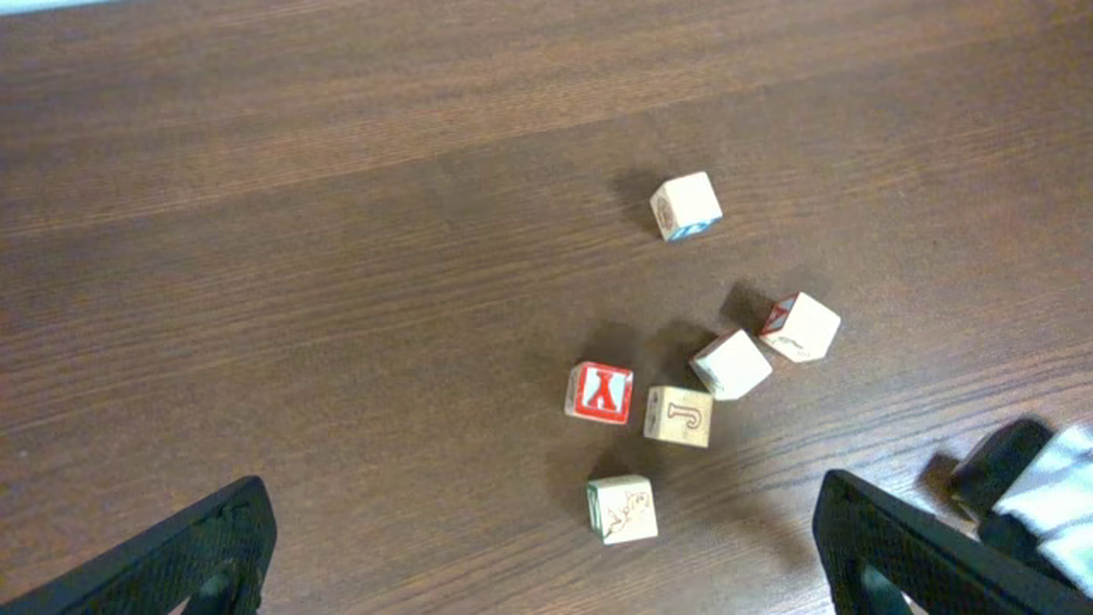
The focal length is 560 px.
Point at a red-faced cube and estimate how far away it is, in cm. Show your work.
Location: (602, 383)
Opposite edges: (570, 387), (628, 397)
Apparent size = sqrt((628 - 570)**2 + (397 - 387)**2) = 59 px
Actual size ~ 3.4 cm
Distance from the camera = focal length * actual size / apparent size = 560 * 3.4 / 59 = 32.3 cm
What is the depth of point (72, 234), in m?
0.32
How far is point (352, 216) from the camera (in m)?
0.34
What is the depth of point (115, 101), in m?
0.34
